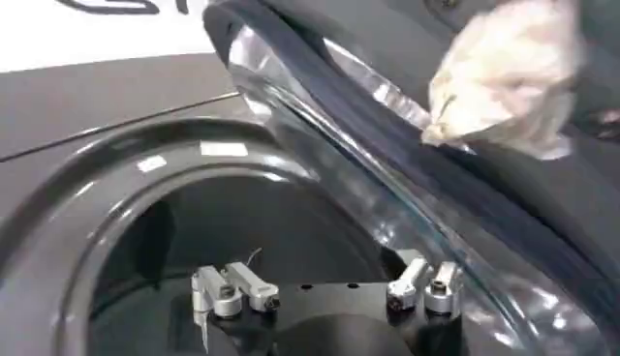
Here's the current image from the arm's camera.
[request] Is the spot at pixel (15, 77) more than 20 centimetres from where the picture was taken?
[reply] yes
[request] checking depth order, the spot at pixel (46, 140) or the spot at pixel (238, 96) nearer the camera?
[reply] the spot at pixel (46, 140)
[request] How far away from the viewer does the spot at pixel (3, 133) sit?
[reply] 37.6 centimetres
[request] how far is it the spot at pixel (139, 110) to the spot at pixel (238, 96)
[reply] 22.3 centimetres
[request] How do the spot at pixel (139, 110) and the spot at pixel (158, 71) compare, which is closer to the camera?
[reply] the spot at pixel (139, 110)
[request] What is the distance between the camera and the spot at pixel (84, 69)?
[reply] 51.6 centimetres
